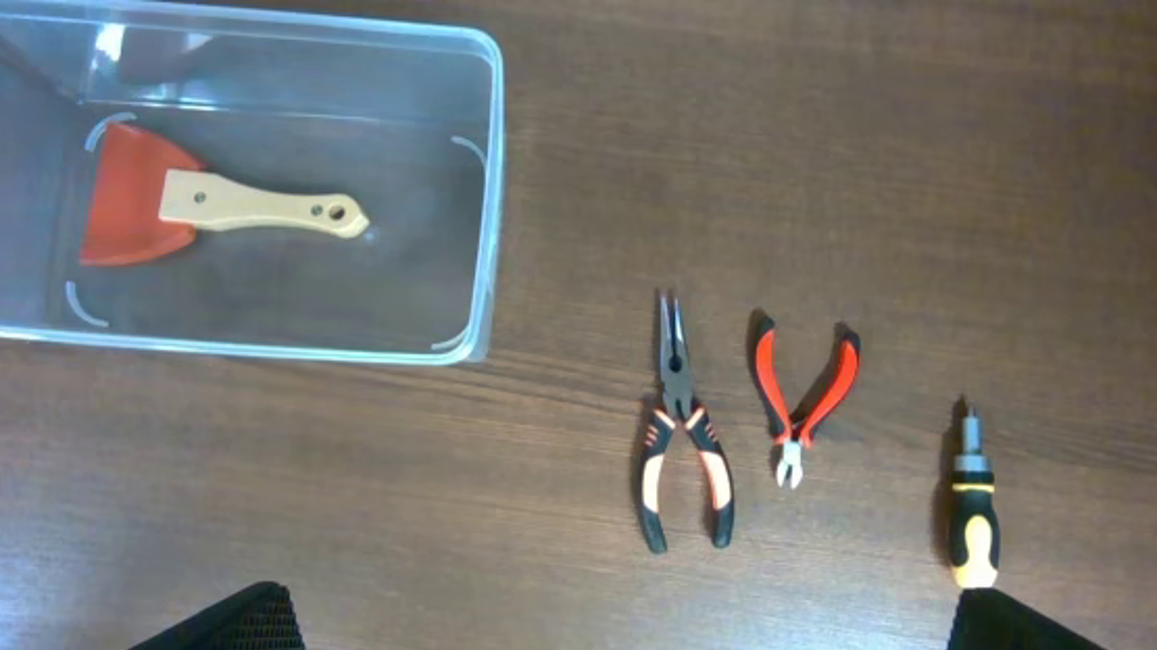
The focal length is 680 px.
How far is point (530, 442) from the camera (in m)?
0.447
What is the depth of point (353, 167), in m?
0.460
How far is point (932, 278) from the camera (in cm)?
46.8
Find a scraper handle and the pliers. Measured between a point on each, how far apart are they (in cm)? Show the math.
Scraper handle: pixel (215, 205), depth ≈ 43.4 cm
Pliers: pixel (682, 409), depth ≈ 44.3 cm
Gap across the image ≈ 33.0 cm
Depth gap = 44.3 - 43.4 = 0.9 cm
Distance = √(gap across the image² + depth gap²) = √(33.0² + 0.9²) = 33.0 cm
